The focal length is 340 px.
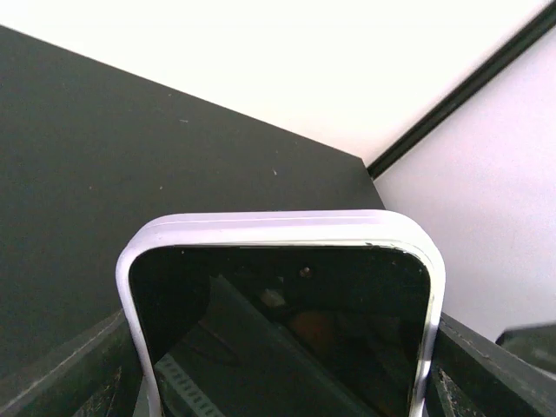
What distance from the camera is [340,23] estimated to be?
0.574 metres

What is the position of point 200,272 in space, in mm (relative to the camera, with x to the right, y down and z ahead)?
(-19, 15, 83)

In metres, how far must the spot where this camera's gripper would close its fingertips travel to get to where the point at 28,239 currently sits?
0.333

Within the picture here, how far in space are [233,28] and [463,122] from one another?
1.718ft

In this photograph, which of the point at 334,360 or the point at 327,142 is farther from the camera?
the point at 327,142

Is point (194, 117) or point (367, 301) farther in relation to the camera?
point (194, 117)

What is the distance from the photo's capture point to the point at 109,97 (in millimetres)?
494

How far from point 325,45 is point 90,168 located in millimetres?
437

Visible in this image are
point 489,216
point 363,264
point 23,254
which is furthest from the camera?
point 489,216

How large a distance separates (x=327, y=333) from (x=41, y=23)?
1.934 ft

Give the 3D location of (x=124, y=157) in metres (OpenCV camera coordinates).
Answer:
(-0.203, -0.070, 0.448)

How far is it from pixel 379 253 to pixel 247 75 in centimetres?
59.7

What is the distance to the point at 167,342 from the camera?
0.301ft

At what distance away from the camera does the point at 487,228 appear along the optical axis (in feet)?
2.138

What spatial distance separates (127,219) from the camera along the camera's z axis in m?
0.397

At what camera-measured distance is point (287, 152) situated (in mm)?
685

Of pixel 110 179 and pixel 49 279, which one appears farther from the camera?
pixel 110 179

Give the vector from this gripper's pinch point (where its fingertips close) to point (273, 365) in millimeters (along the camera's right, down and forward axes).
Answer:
(-2, 10, -2)

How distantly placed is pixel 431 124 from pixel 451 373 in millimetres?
812

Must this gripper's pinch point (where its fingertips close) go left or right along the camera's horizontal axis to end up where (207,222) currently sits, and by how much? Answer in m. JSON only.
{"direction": "left", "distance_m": 0.018}

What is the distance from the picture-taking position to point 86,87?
0.480 metres

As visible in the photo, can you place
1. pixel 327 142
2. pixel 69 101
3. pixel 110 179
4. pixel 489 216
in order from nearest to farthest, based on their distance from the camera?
pixel 110 179, pixel 69 101, pixel 489 216, pixel 327 142

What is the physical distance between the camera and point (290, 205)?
0.589 metres

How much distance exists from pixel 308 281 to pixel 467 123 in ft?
2.576

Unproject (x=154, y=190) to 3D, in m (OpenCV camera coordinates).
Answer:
(-0.162, -0.027, 0.443)

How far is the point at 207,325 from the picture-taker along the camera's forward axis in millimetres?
84

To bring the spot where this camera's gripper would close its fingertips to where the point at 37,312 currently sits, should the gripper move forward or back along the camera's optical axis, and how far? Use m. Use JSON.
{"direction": "forward", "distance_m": 0.200}
